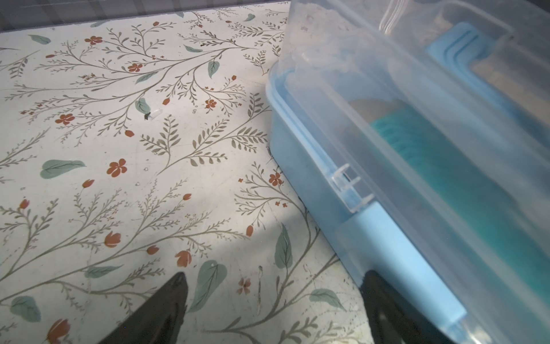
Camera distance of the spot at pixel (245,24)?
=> ~306 mm.
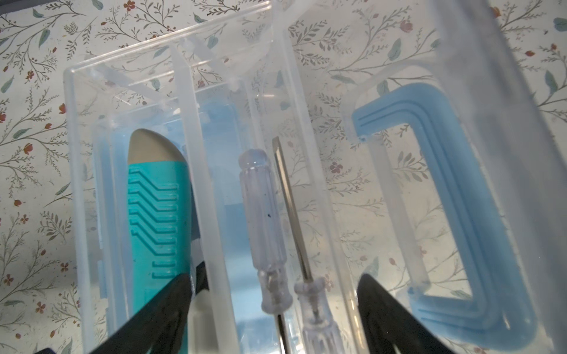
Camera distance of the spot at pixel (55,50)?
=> ~315 mm.
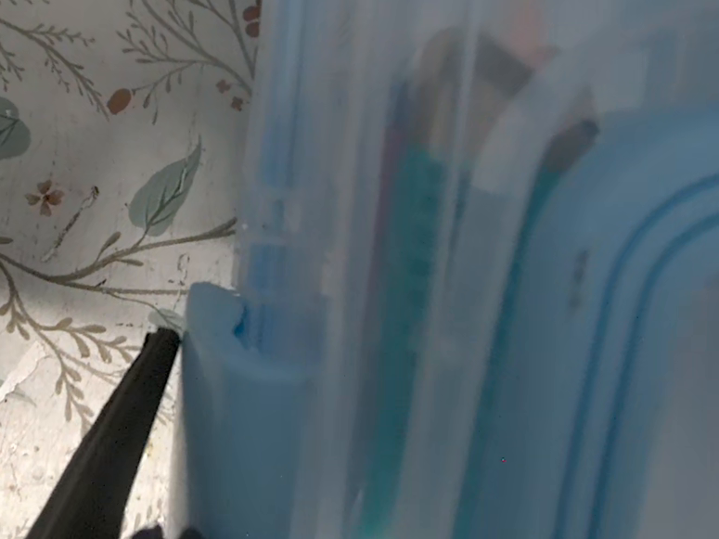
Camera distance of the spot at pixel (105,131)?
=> ~181 mm.
